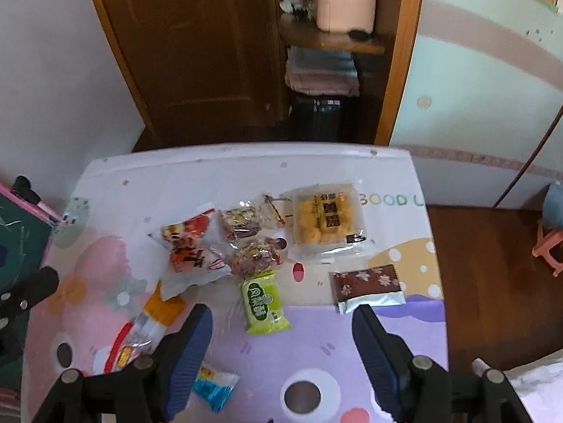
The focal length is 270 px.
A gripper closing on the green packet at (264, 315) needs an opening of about 0.040 meters.
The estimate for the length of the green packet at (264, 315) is 0.068 meters.
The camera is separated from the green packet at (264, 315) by 0.291 meters.
